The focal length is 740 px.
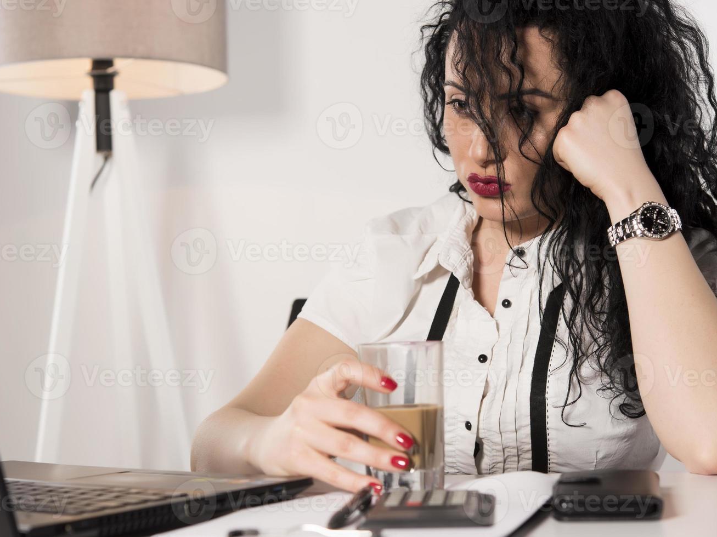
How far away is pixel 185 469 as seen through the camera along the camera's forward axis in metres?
2.08

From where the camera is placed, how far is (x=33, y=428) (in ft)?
7.39

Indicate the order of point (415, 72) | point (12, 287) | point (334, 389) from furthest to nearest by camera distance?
point (12, 287) > point (415, 72) > point (334, 389)

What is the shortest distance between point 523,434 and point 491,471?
8 centimetres

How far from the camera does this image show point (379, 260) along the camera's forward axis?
125 centimetres

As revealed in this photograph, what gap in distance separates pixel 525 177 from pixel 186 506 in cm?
74

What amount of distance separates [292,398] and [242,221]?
1.18m

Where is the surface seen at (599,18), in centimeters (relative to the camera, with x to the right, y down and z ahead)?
(36, -37, 110)

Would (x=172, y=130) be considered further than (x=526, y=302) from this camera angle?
Yes

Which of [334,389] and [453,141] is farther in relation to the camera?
[453,141]

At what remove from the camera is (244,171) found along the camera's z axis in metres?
2.28

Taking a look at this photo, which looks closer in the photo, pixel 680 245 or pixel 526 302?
pixel 680 245

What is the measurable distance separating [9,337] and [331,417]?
5.90 feet

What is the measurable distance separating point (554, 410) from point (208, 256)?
57.9 inches

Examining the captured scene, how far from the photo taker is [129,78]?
6.37 ft

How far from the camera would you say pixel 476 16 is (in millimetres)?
1154

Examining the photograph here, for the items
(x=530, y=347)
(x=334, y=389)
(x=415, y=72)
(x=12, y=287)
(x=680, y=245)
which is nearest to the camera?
(x=334, y=389)

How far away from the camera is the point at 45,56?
5.12ft

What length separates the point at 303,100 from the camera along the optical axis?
2209 millimetres

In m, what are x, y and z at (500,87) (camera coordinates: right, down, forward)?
(0.21, -0.27, 1.10)

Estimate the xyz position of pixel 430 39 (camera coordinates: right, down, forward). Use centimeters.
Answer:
(14, -44, 143)

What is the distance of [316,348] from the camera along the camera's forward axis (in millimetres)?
1238

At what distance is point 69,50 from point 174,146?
0.78 meters
